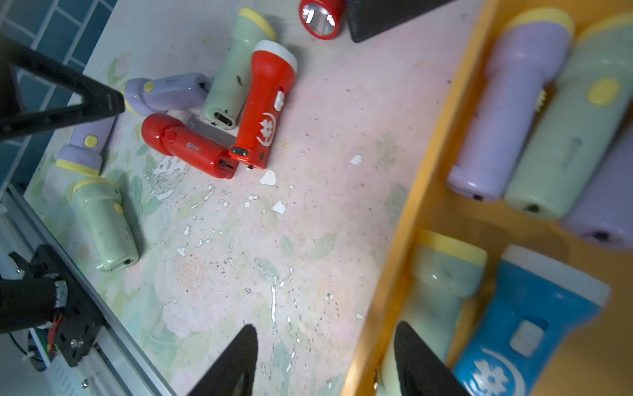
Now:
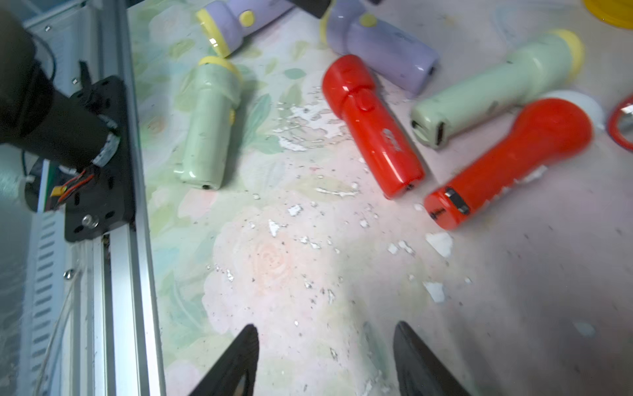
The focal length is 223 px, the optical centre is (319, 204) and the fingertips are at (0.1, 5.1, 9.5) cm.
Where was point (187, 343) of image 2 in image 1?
[172, 358]
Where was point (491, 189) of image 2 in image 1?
[256, 129]
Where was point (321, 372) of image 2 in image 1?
[247, 305]
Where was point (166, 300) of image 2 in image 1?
[148, 346]
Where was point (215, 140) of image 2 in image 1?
[111, 230]
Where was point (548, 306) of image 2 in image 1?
[334, 163]
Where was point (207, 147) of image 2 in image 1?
[108, 238]
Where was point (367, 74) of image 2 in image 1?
[166, 118]
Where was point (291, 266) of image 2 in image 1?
[202, 264]
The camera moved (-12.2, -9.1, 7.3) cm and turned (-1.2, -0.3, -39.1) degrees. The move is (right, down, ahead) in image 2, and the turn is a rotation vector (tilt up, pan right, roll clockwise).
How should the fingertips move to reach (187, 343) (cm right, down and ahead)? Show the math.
Same point in image 1: (172, 358)
Lens distortion: small
With the camera's turn undone = (172, 358) rotated by (1.2, 0.3, 39.1) degrees = (113, 227)
Parallax in y = 227 - 343 = -116 px
Pixels from centre = 227 - 204 = 23 px
Depth = (focal length × move down - pixels from centre × move ahead) / parallax = (223 × (-9.1) - 23 × 7.3) / (-116) = (-2029.3 - 167.9) / (-116) = -2197.2 / (-116) = 18.9 cm
Right of the camera ≈ -11.2 cm
Down from the camera ≈ 10.9 cm
Offset = (right, down, depth) - fingertips = (-11.2, 10.9, 18.9) - (0.1, 5.1, 9.5) = (-11.3, 5.8, 9.4) cm
Between the fingers? no
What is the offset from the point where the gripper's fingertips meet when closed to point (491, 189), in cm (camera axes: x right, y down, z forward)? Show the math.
Same point in image 1: (256, 129)
Lens distortion: small
With the camera's turn undone = (256, 129) rotated by (1.2, 0.3, 39.1) degrees = (320, 101)
Parallax in x = 320 - 491 = -171 px
Pixels from centre = 320 - 319 = 1 px
Depth = (focal length × move right - pixels from centre × move ahead) / parallax = (223 × (-12.2) - 1 × 7.3) / (-171) = (-2720.6 - 7.3) / (-171) = -2727.9 / (-171) = 16.0 cm
Right of the camera = (x - centre x) × depth / focal length = (491 - 319) × 16.0 / 223 = 12.3 cm
Down from the camera = (y - centre y) × depth / focal length = (189 - 204) × 16.0 / 223 = -1.1 cm
Offset = (right, down, depth) - fingertips = (12.3, -1.1, 16.0) - (0.1, 5.1, 9.5) = (12.2, -6.2, 6.5) cm
Between the fingers? no
